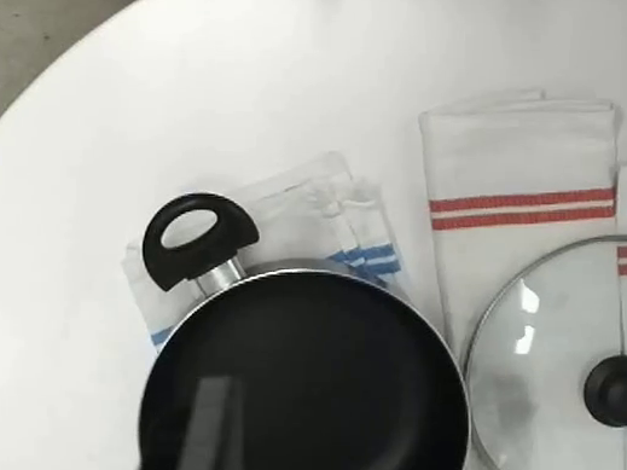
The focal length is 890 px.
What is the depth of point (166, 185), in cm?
73.3
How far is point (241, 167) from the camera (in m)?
0.730
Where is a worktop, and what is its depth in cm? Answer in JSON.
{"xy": [58, 239], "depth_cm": 74.2}
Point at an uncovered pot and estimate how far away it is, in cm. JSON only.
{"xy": [324, 396], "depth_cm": 75.3}
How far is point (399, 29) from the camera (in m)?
0.708
